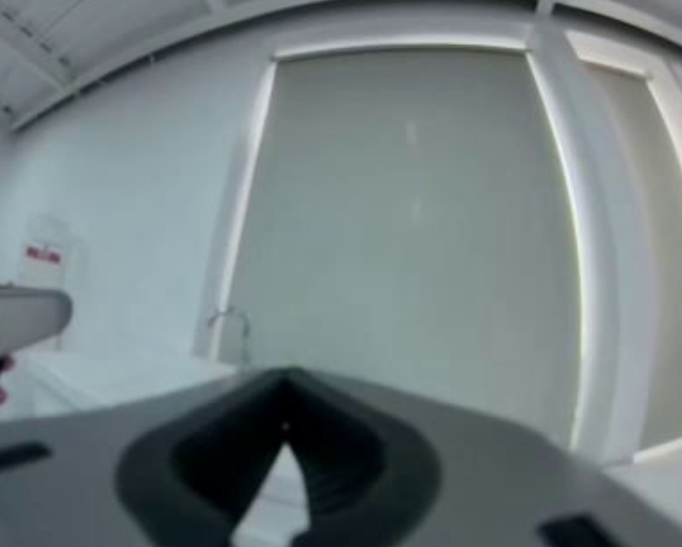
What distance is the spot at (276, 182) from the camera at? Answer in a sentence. The camera is 119cm from the spot at (276, 182).
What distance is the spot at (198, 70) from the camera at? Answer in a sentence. The camera is 121cm from the spot at (198, 70).
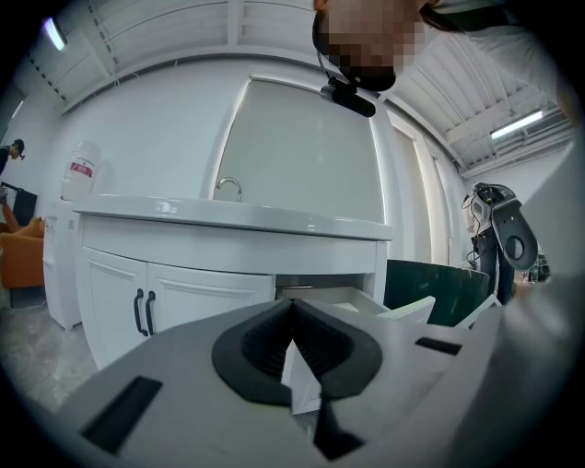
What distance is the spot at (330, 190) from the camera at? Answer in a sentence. The camera is 109cm from the spot at (330, 190).
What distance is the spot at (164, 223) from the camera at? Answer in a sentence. The camera is 24cm from the spot at (164, 223).
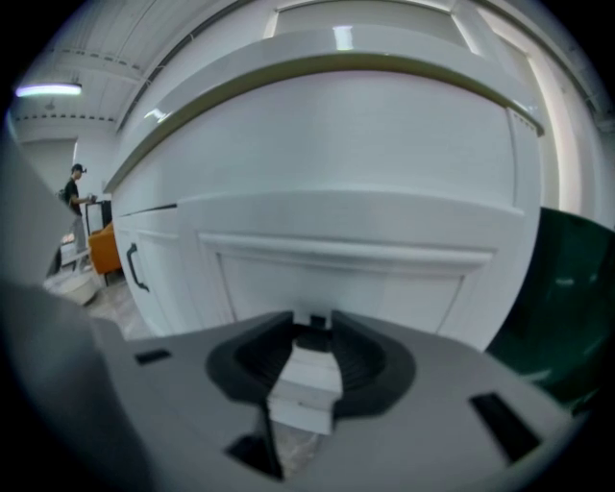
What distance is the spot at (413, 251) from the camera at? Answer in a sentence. The camera is 8cm from the spot at (413, 251).
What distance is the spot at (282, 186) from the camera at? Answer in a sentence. The camera is 10cm from the spot at (282, 186).
